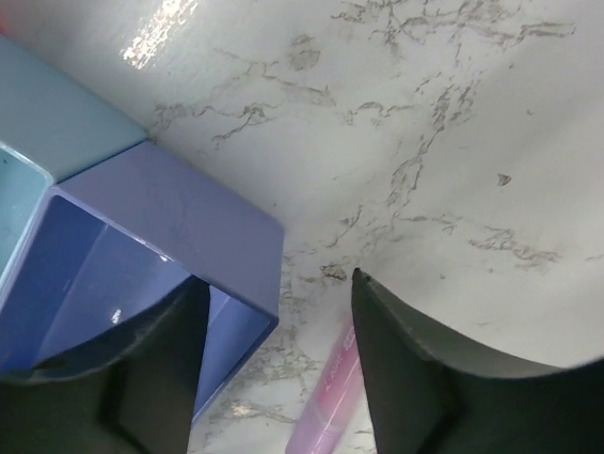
Which has the larger distance to the camera, the point at 276,406 or the point at 138,432?

point at 276,406

So how far away from us is the point at 563,285 in this picture (mm)?

191

How far is the point at 302,128 from me, looking through this camera (mm)?

172

Which is further off, the point at 361,420 or the point at 334,243?

point at 361,420

Estimate the camera's range to the point at 505,315. Use mm.

198

Distance from the point at 361,420 to the point at 563,285 (mm)?

121

Distance between the point at 138,432 and the point at 334,243 please
Use mm.

126

What is the true 3D distance from the point at 276,406 to the point at 302,128 (mm)?

148

